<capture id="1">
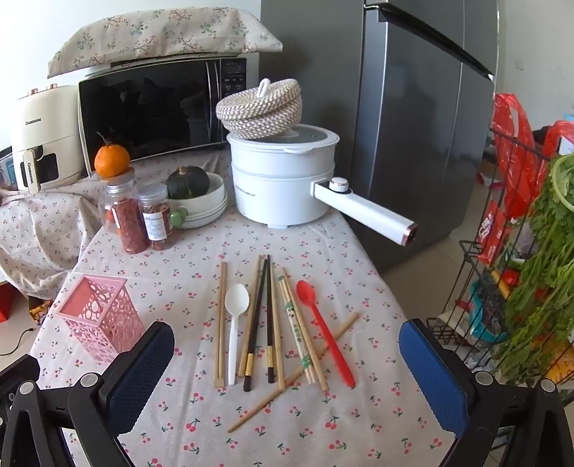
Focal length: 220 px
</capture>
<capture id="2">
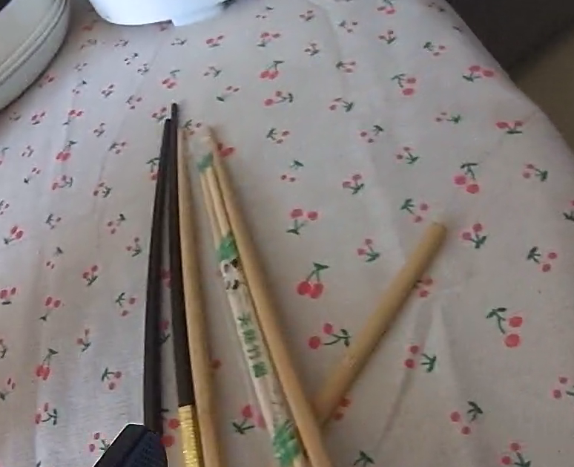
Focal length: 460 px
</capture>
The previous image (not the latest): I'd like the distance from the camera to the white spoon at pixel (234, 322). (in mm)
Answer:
346 mm
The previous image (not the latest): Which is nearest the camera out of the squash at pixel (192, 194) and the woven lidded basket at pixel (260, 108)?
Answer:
the woven lidded basket
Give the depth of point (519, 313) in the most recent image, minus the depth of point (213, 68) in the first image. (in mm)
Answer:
-344 mm
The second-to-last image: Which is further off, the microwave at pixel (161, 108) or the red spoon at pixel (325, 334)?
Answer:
the microwave
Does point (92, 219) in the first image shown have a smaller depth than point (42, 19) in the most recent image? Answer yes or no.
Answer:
no
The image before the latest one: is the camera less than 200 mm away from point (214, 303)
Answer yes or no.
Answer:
no
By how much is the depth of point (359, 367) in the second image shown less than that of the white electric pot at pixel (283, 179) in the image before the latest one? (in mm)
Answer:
255 mm
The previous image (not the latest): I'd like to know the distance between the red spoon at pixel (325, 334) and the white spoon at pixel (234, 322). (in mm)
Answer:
123 mm
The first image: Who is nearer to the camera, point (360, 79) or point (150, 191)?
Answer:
point (150, 191)
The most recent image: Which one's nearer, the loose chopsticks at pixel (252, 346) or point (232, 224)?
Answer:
the loose chopsticks at pixel (252, 346)
